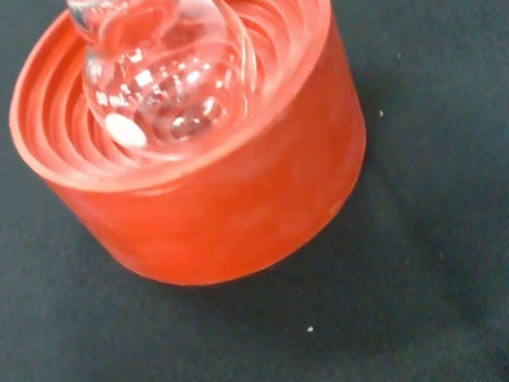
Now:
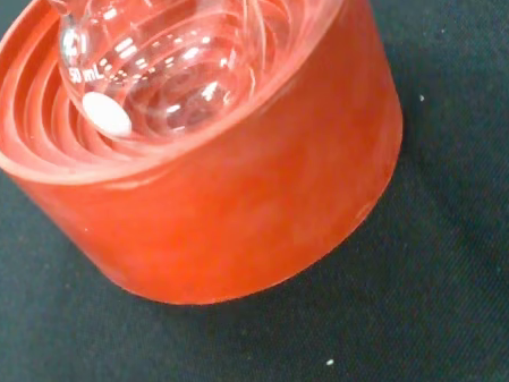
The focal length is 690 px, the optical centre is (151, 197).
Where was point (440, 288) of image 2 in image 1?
[396, 270]
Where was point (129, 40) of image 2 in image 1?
[146, 71]
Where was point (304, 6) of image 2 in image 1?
[289, 42]
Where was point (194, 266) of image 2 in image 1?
[200, 255]
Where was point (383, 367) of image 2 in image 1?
[352, 333]
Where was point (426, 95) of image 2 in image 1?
[385, 111]
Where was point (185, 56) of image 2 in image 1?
[188, 78]
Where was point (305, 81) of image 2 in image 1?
[295, 109]
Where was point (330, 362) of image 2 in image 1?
[310, 329]
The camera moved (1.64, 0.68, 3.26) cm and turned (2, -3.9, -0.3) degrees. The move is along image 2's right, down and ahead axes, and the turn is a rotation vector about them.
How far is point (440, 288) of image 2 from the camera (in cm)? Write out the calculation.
Match in image 1: (396, 270)
Lens distortion: small
Corrected for the turn = (396, 270) rotated by (-2, 3.9, 0.3) degrees = (451, 298)
Shift in x = 451 - 440 = 11 px
Pixels from centre = 451 - 151 = 300 px
Depth = (focal length · move right - pixels from centre · move ahead) / shift = (690 · 1.64 - 300 · 3.26) / 11 = (1131.6 - 978) / 11 = 153.6 / 11 = 14.0 cm
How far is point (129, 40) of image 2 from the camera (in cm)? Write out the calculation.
Match in image 1: (146, 71)
Lens distortion: small
Corrected for the turn = (146, 71) rotated by (-2, 3.9, 0.3) degrees = (194, 96)
Shift in x = 194 - 129 = 65 px
Pixels from centre = 194 - 151 = 43 px
Depth = (focal length · move right - pixels from centre · move ahead) / shift = (690 · 1.64 - 43 · 3.26) / 65 = (1131.6 - 140.18) / 65 = 991.42 / 65 = 15.3 cm
